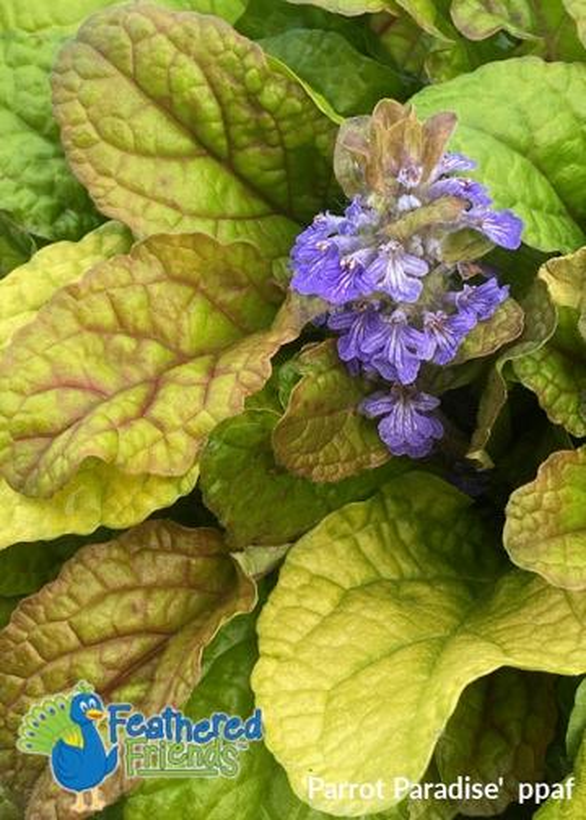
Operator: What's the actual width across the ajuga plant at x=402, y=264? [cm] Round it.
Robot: 5 cm
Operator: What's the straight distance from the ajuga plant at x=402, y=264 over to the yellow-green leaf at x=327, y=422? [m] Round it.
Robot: 0.05 m
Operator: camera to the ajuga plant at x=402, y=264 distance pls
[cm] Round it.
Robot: 42 cm
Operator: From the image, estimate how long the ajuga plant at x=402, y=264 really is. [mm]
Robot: 77 mm
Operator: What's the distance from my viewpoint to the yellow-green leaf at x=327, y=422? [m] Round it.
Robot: 0.45 m
